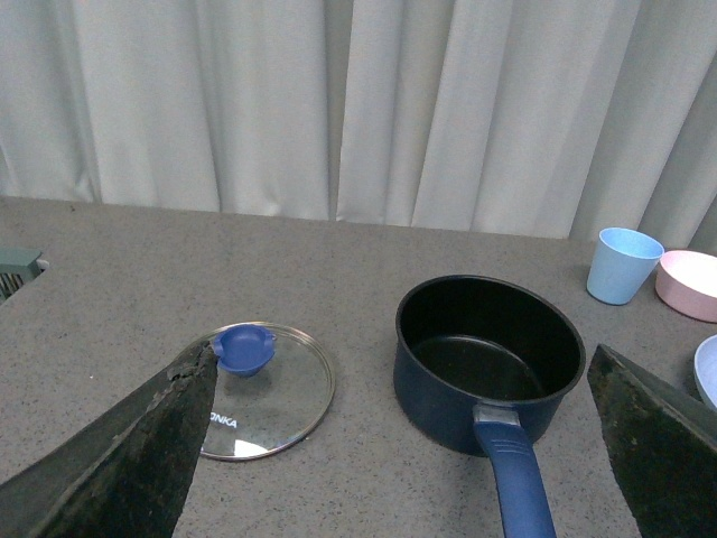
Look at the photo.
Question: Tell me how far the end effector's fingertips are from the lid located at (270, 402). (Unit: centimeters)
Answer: 34.6 centimeters

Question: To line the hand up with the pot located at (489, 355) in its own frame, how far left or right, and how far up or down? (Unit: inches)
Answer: right: 5.2 inches / down: 9.7 inches

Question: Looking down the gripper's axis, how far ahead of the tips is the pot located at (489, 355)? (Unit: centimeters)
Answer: 29.5 centimeters

